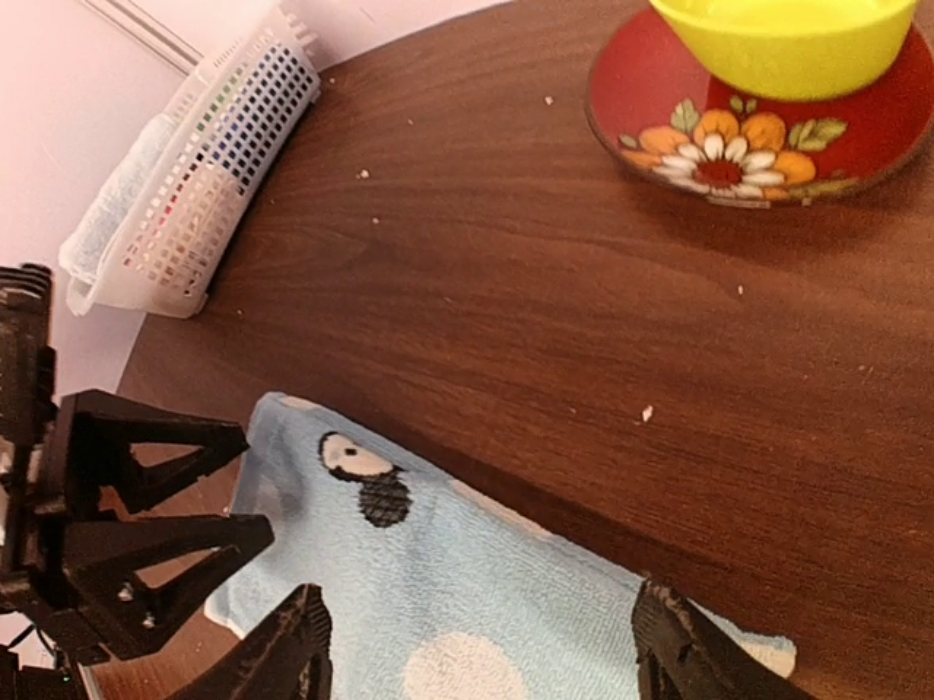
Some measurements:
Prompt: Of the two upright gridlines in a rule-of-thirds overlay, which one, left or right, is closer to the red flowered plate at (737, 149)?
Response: Right.

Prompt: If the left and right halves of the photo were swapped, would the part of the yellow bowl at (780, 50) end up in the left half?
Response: Yes.

